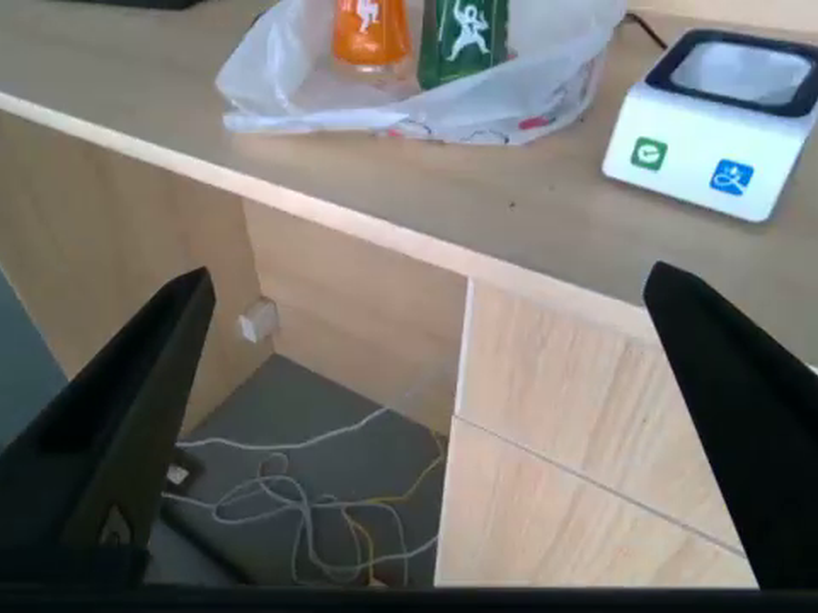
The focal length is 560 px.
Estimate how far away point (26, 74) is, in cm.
52.2
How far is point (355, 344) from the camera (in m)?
1.325
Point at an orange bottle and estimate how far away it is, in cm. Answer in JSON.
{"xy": [368, 31], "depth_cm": 46.0}
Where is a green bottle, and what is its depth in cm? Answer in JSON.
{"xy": [459, 40], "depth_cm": 39.4}
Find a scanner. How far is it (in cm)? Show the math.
Position in the image: (723, 118)
Opposite edges: (634, 86), (806, 141)
Size in the image = sqrt((806 - 634)^2 + (141 - 86)^2) = 181 px
Physical size ≈ 9.3 cm
Depth = focal length * physical size / size in the image = 560 * 9.3 / 181 = 28.8 cm
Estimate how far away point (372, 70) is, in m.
0.480
